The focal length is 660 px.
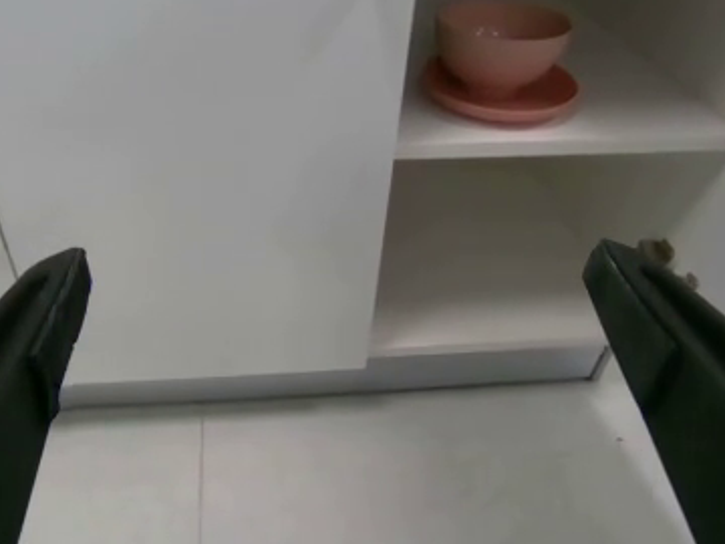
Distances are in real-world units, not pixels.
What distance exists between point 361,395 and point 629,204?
1.430 feet

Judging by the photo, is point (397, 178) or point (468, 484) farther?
point (397, 178)

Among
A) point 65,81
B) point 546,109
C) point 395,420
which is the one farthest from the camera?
point 395,420

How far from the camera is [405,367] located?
0.913 metres

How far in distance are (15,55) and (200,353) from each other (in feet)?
1.230

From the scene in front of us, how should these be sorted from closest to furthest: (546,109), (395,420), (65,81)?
(65,81) < (546,109) < (395,420)

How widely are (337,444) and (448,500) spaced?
0.508ft

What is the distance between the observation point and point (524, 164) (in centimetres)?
113.6

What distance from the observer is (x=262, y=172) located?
63.9 cm

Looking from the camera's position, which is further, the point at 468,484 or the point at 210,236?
the point at 468,484

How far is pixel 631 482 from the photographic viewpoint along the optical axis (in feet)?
2.851

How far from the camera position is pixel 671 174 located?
0.839 m

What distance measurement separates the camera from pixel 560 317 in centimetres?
90.8

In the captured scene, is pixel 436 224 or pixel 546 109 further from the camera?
pixel 436 224

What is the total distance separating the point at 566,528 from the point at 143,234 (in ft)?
1.973

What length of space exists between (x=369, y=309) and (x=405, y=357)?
6.13 inches

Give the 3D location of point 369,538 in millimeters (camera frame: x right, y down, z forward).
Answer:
(8, 314, 766)

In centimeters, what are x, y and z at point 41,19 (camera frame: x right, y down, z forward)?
(-25.6, -20.2, 51.9)

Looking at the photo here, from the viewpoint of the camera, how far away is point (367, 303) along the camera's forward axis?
76.4 centimetres

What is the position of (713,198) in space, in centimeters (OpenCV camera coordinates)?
(38.5, -7.9, 77.8)

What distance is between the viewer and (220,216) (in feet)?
2.165

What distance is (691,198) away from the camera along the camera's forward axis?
2.649ft

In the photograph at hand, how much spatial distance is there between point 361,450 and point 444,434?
0.380 ft
